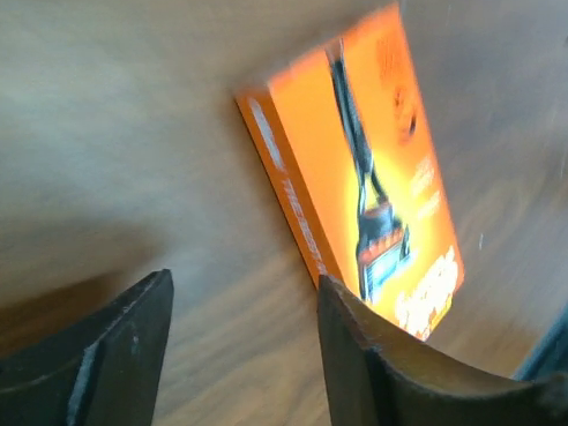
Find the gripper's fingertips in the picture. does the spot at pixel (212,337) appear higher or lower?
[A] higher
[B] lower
[B]
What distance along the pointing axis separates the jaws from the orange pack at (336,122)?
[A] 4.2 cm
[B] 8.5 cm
[B]
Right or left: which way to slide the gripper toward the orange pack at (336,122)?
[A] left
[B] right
[B]
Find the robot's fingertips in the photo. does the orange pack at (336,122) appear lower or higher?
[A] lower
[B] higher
[B]
